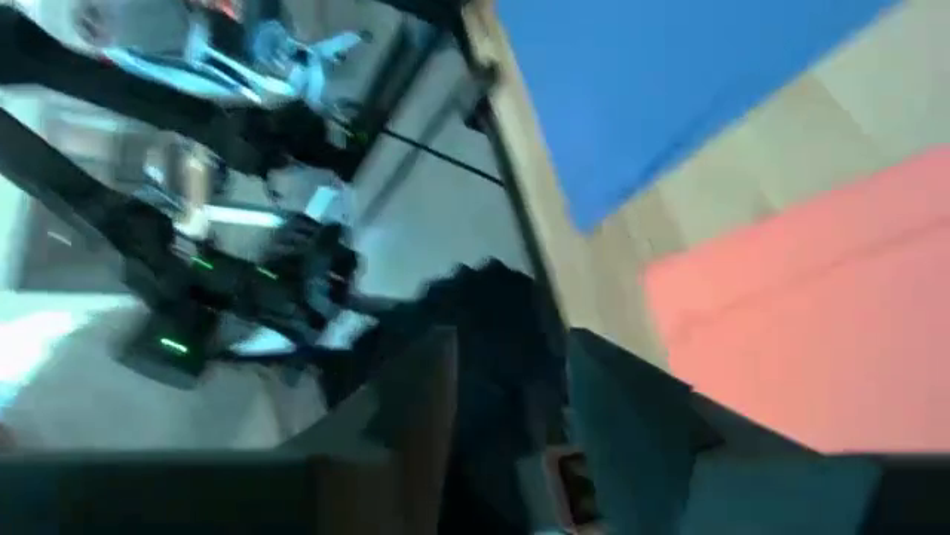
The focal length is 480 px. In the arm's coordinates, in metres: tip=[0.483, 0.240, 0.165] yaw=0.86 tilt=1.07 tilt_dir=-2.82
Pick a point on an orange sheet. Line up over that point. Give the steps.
Orange sheet: pixel (803, 305)
Going straight down, the gripper lands at: (834, 340)
Offset right in the image: about -0.011 m
Offset up in the image: about 0.014 m
Image right, in the arm's axes = (cos(yaw), sin(yaw)) = (cos(0.86), sin(0.86)) = (0.652, 0.758)
Image up, in the arm's axes = (-sin(yaw), cos(yaw)) = (-0.758, 0.652)
Move = offset right * image right + offset up * image up = -0.011 * (0.652, 0.758) + 0.014 * (-0.758, 0.652) = (-0.018, 0.001) m
New position = tip + move = (0.483, 0.240) + (-0.018, 0.001) = (0.465, 0.241) m
Distance to move = sqrt((-0.018)^2 + 0.001^2) = 0.018 m
Lined up before moving (within 0.02 m)? 0.018 < 0.02, so yes
